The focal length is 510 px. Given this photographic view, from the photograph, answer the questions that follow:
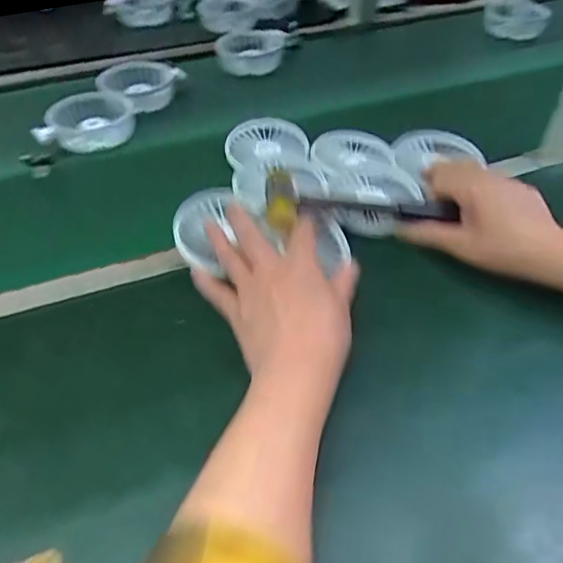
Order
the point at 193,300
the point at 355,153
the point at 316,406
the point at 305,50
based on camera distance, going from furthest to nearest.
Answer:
the point at 305,50, the point at 355,153, the point at 193,300, the point at 316,406

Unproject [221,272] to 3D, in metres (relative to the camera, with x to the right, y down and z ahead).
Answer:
(-0.045, -0.007, 0.374)

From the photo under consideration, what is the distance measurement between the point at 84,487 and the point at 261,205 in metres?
0.241

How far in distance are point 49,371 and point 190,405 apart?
0.330 ft

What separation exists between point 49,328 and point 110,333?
0.044m

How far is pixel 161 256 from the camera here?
16.95 inches

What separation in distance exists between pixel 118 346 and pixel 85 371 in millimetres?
27

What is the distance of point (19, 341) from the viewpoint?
0.354m

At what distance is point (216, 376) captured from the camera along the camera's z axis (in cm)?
33.7

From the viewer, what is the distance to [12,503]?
0.287 metres

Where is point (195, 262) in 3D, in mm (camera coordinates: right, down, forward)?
(-66, -14, 392)

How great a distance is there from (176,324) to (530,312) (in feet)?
0.840

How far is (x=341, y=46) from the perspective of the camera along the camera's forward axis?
70.0cm

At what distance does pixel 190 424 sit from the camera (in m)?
0.317

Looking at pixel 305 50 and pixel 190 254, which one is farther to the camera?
pixel 305 50

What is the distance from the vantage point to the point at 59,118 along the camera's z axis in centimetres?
54.4

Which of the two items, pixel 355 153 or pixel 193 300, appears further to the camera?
pixel 355 153

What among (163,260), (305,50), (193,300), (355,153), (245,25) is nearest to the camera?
(193,300)

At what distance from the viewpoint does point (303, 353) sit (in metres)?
0.318

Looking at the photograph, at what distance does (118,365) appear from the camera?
0.346 m

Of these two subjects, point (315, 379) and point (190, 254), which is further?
point (190, 254)

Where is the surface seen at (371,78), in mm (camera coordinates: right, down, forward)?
(133, -299, 746)

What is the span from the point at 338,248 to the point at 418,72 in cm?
42.7
